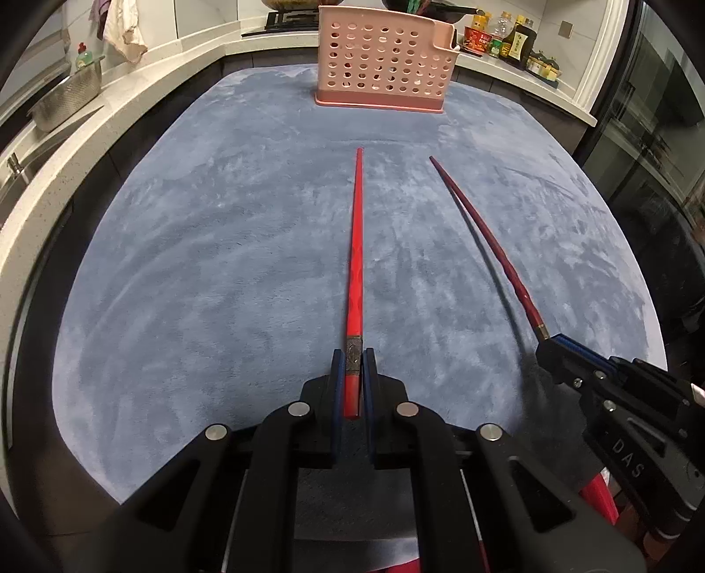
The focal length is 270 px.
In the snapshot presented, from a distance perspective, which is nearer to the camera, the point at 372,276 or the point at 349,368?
the point at 349,368

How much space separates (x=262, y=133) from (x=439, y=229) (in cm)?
22.0

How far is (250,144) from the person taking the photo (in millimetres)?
247

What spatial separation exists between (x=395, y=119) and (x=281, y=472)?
1.193 ft

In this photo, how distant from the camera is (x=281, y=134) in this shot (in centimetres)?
25.8

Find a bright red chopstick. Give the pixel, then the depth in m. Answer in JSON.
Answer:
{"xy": [356, 264], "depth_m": 0.175}

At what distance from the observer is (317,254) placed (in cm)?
18.3

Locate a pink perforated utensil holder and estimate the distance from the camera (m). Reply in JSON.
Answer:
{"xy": [380, 71], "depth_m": 0.263}

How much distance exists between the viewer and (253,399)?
134 mm

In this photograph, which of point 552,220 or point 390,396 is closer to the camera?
point 390,396

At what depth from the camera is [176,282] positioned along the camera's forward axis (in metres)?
0.16

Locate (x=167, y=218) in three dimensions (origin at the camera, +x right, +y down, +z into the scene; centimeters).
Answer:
(-16.2, -5.9, 19.0)

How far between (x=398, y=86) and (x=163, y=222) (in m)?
0.32

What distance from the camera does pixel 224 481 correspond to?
5.0 cm

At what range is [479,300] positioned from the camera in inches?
6.94

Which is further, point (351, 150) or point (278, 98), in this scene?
point (278, 98)

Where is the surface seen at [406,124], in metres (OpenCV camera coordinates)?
(0.068, -0.205, 0.294)

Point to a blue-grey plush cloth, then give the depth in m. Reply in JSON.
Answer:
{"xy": [220, 264], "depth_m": 0.173}

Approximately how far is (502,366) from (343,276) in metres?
0.12

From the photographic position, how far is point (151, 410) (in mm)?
119

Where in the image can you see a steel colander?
[66, 99]
